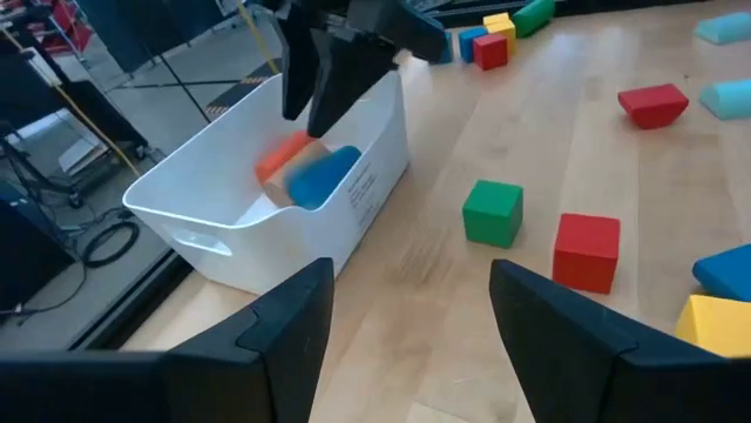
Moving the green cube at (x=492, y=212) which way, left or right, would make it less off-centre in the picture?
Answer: left
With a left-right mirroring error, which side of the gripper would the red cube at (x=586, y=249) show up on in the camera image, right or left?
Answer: left
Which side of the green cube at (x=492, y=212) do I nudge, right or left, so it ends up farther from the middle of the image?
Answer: left
